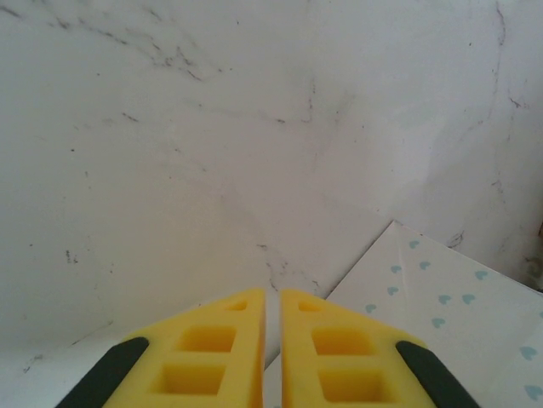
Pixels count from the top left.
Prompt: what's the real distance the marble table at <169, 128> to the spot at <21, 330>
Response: 0.057 m

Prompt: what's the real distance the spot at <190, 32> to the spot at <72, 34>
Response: 0.023 m

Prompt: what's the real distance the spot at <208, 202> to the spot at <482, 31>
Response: 0.123 m

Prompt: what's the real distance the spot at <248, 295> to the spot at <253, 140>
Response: 0.041 m

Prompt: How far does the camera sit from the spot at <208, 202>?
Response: 0.089 m

